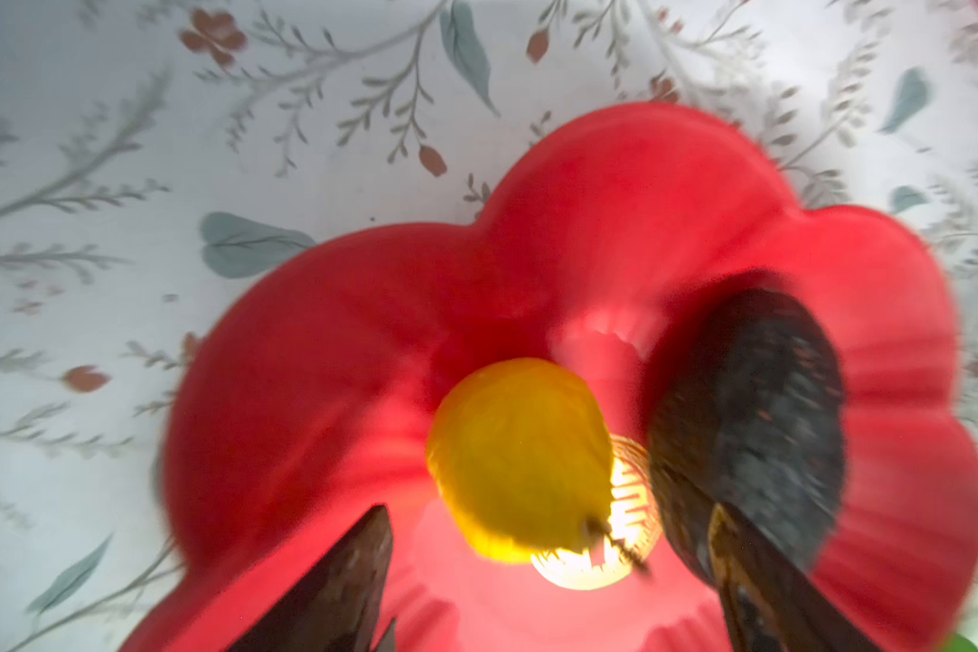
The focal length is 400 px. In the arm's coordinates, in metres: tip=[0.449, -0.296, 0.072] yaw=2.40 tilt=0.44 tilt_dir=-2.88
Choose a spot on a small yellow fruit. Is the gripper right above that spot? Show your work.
Small yellow fruit: at (521, 460)
Spot straight below the gripper: (544, 527)
Gap right in the picture ~ -0.004 m
Gap up in the picture ~ 0.014 m
Picture right, in the arm's axes = (cos(yaw), sin(yaw)) = (cos(2.40), sin(2.40)) = (-0.737, 0.675)
Picture up, in the arm's axes = (-sin(yaw), cos(yaw)) = (-0.675, -0.737)
Move = gap right * picture right + gap up * picture up = -0.004 * (-0.737, 0.675) + 0.014 * (-0.675, -0.737) = (-0.007, -0.013) m
Target = tip + move = (0.449, -0.296) + (-0.007, -0.013) = (0.442, -0.309) m
Length of the move = sqrt((-0.007)**2 + (-0.013)**2) = 0.015 m
Lined up (within 0.02 m)? 0.015 < 0.02, so yes
